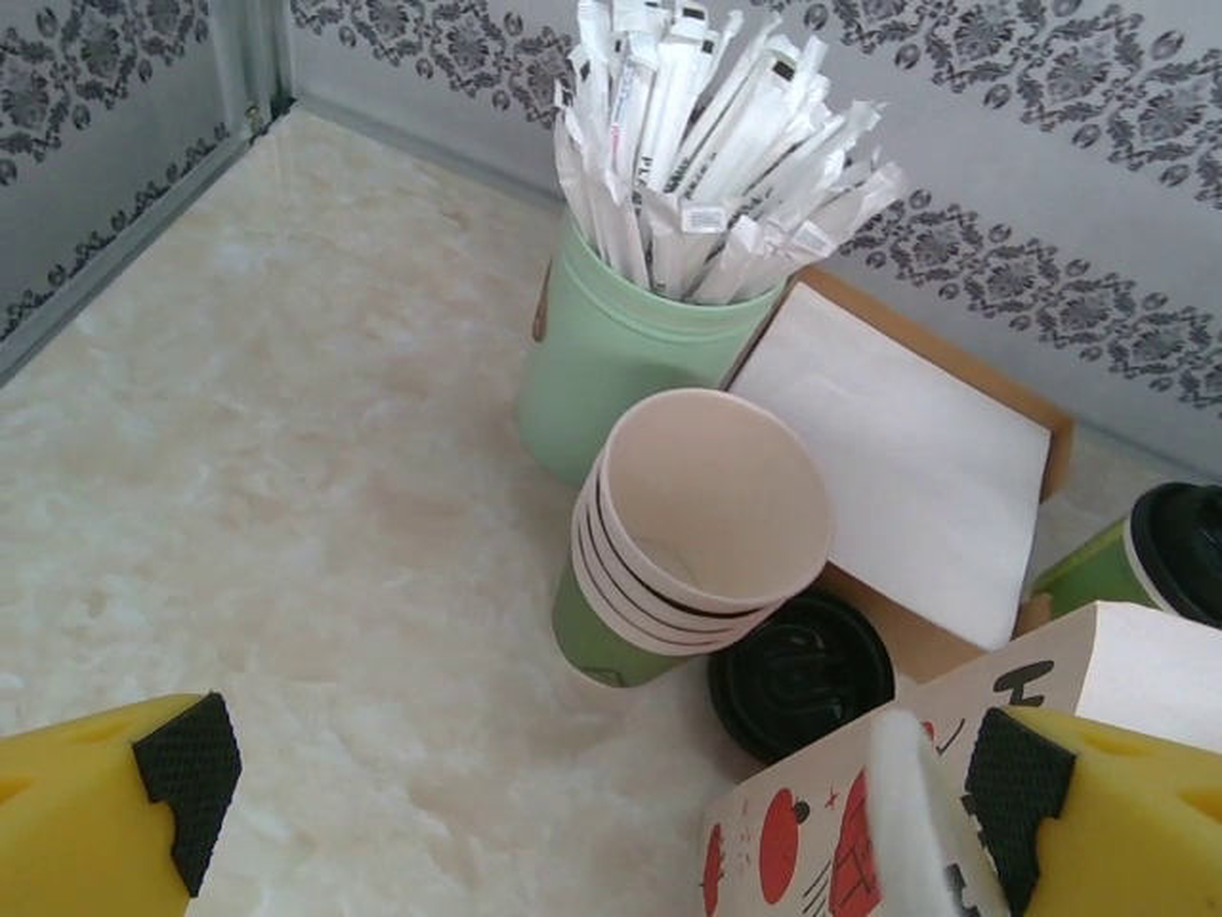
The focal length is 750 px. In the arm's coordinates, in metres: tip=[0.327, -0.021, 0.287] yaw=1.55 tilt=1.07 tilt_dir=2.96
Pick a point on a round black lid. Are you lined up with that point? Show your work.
Round black lid: pixel (812, 669)
Spot straight below the gripper: (416, 894)
Gap right in the picture ~ 0.184 m
Gap up in the picture ~ 0.107 m
Picture right, in the arm's axes = (cos(yaw), sin(yaw)) = (cos(1.55), sin(1.55)) = (0.021, 1.000)
Picture up, in the arm's axes = (-sin(yaw), cos(yaw)) = (-1.000, 0.021)
Move = gap right * picture right + gap up * picture up = 0.184 * (0.021, 1.000) + 0.107 * (-1.000, 0.021) = (-0.103, 0.186) m
Goal = tip + move = (0.327, -0.021) + (-0.103, 0.186) = (0.224, 0.165) m
Length of the move = sqrt((-0.103)**2 + 0.186**2) = 0.213 m
Lined up (within 0.02 m)? 0.213 >= 0.02, so no
